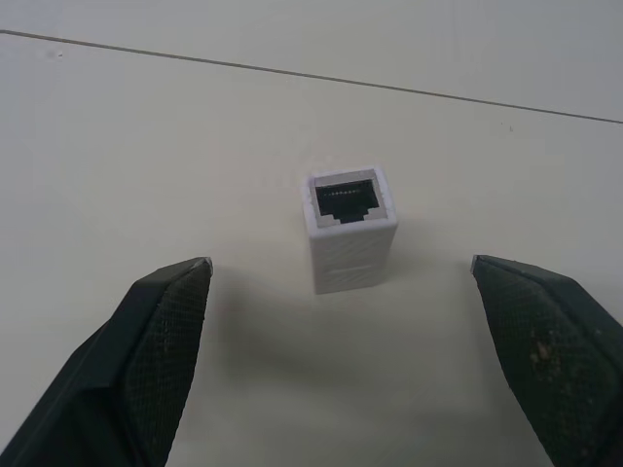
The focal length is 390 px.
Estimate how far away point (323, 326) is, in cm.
11.1
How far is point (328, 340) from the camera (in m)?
0.109
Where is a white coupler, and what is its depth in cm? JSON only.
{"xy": [349, 229], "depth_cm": 8.9}
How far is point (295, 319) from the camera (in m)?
0.112
